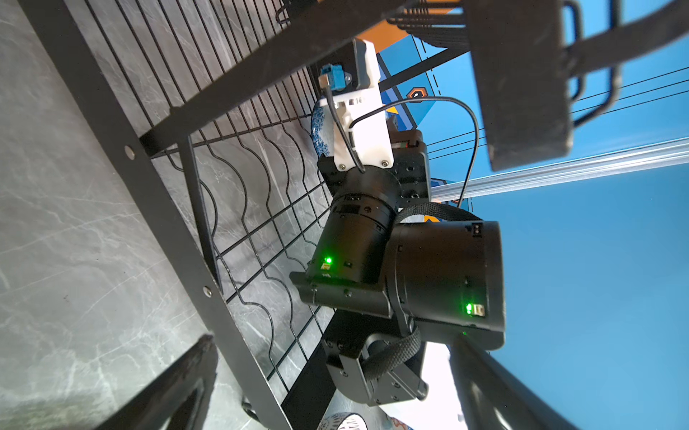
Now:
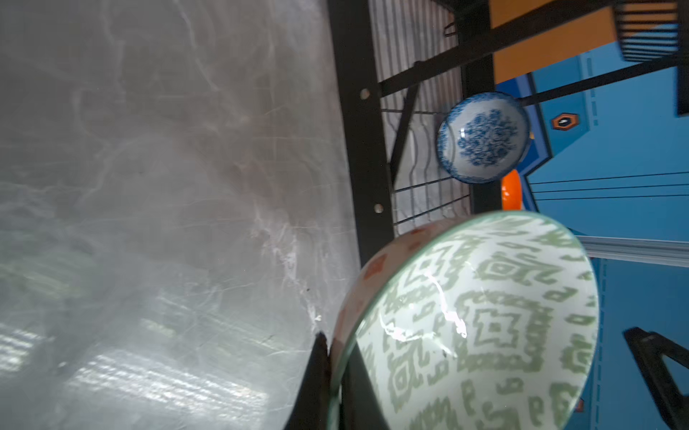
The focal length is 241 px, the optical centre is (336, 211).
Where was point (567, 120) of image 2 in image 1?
[419, 94]
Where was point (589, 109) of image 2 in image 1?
[432, 82]
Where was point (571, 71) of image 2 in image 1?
[411, 50]
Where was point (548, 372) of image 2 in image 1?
out of view
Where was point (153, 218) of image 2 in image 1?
out of view
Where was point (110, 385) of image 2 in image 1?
out of view
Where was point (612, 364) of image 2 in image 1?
hidden
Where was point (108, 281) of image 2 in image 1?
out of view
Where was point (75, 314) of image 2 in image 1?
out of view
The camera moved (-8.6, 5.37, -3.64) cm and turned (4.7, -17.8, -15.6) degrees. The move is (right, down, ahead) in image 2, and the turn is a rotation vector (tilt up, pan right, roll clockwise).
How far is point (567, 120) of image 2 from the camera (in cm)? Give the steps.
Same point in image 1: (419, 94)
Lens distortion: small, but non-square pixels can throw off triangulation
Depth by eye ~ 50.9 cm
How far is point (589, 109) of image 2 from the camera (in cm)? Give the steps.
Same point in image 1: (432, 82)
Lens distortion: small, but non-square pixels can throw off triangulation
Depth by eye ~ 47.7 cm
